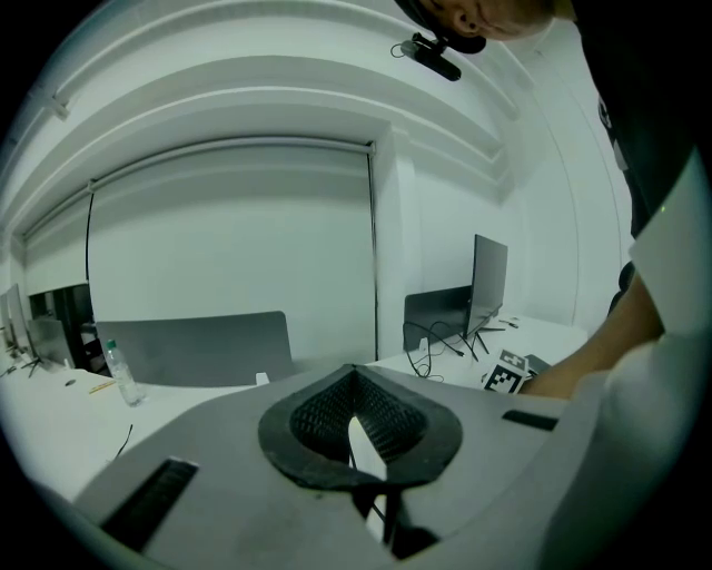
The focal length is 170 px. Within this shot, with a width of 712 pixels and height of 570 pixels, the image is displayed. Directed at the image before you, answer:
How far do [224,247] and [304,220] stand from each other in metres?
0.38

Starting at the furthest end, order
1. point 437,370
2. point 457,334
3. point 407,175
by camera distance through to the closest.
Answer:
1. point 457,334
2. point 407,175
3. point 437,370

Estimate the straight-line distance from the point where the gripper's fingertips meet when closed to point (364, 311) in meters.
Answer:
0.76

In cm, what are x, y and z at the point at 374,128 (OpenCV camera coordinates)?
(9.5, -75.8, 64.4)

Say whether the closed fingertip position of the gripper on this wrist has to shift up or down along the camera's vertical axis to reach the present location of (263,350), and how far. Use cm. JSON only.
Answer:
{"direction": "down", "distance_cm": 15.2}

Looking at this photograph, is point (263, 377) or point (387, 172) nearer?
point (263, 377)

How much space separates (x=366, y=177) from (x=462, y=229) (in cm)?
59.5

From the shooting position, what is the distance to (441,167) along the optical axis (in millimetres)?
735

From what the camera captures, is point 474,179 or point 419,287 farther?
point 474,179

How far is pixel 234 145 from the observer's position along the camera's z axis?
54.9 cm

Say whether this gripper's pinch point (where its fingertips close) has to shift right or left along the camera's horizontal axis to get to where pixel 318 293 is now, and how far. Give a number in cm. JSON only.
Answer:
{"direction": "left", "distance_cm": 17.8}

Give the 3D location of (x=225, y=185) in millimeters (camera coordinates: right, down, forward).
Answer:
(-587, -445, 583)

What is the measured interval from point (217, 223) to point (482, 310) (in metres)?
1.19

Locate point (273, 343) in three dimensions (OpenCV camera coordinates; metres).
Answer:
(-0.250, 0.184, 0.467)

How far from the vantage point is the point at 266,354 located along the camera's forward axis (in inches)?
18.17

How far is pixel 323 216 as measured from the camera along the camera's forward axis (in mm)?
750

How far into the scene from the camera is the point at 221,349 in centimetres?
41.2

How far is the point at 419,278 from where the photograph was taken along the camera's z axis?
0.69m

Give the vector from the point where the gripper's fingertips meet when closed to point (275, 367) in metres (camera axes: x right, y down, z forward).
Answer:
(-0.262, 0.218, 0.365)

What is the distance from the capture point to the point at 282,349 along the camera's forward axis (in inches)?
18.80

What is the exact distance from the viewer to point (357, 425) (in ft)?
1.10

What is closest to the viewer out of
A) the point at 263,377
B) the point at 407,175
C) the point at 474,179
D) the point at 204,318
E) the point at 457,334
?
the point at 204,318

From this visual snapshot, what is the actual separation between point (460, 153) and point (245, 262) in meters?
1.35

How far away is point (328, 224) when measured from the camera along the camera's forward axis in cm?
76.1

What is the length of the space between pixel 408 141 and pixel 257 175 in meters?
0.72

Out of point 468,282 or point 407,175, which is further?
point 468,282

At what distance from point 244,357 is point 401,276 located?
2.105ft
